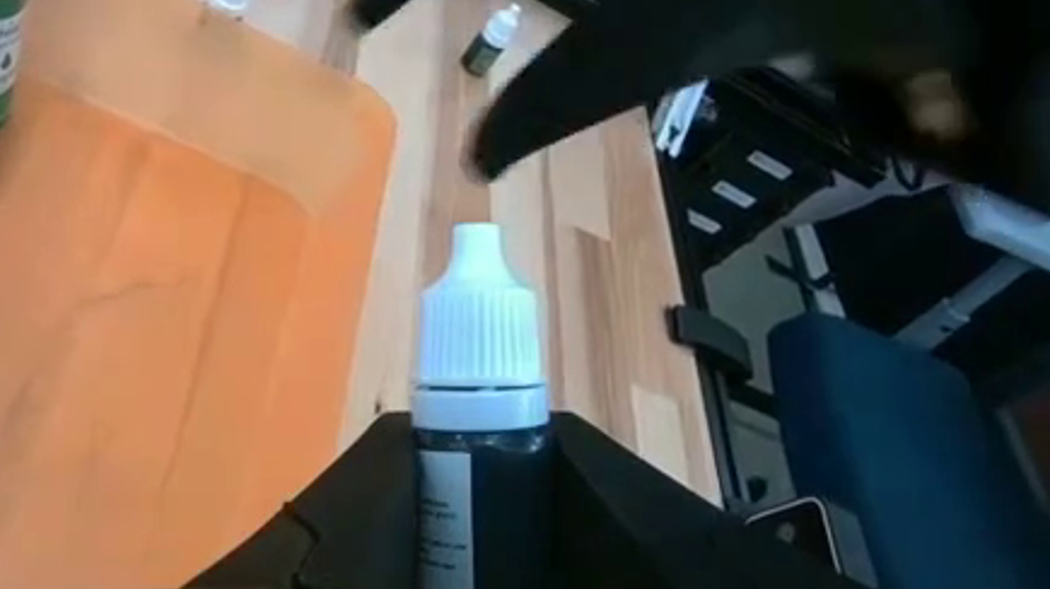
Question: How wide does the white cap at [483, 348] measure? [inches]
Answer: Just about 0.6 in.

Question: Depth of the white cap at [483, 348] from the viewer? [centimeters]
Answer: Approximately 9.5 cm.

